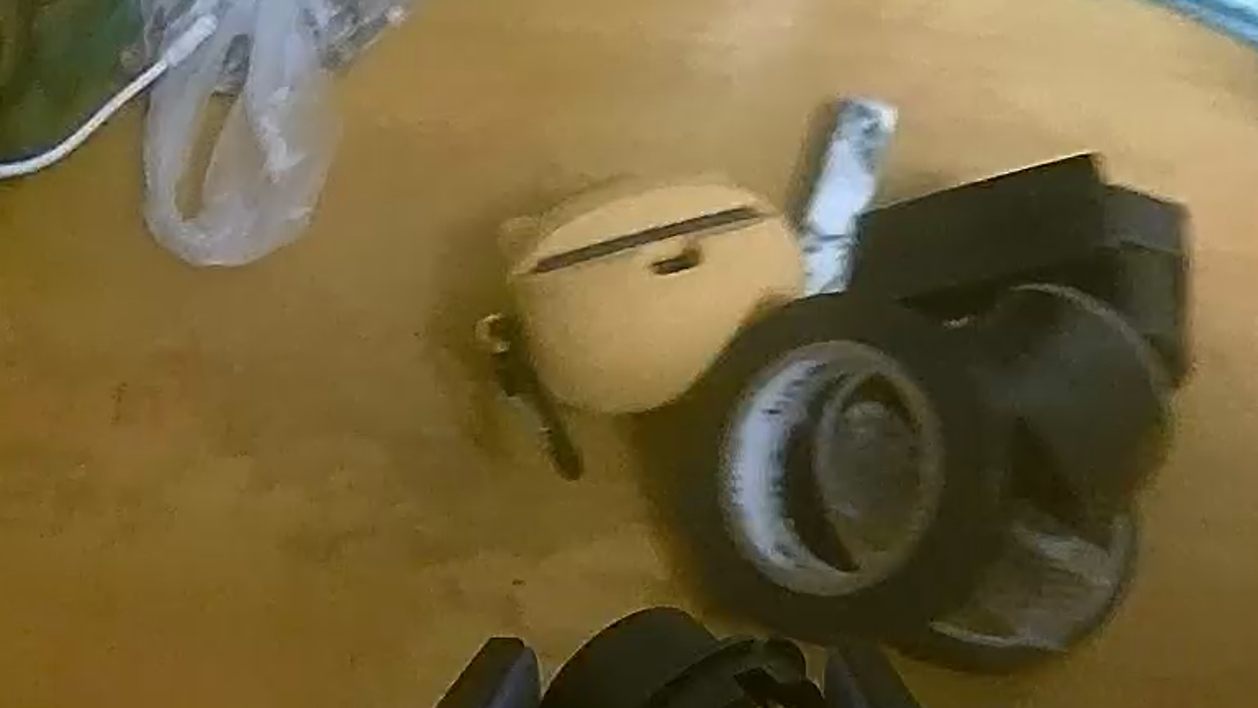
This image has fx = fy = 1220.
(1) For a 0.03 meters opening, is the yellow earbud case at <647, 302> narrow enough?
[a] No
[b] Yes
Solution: [a] No
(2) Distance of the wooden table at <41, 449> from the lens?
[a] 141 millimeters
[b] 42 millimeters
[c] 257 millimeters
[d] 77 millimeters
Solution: [c] 257 millimeters
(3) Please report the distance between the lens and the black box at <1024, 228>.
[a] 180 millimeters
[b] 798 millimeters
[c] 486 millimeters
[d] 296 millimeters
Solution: [d] 296 millimeters
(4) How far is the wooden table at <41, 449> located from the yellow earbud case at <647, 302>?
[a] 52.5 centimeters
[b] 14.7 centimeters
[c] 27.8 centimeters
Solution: [b] 14.7 centimeters
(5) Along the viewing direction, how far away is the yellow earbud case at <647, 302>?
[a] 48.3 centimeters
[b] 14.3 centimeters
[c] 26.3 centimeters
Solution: [c] 26.3 centimeters
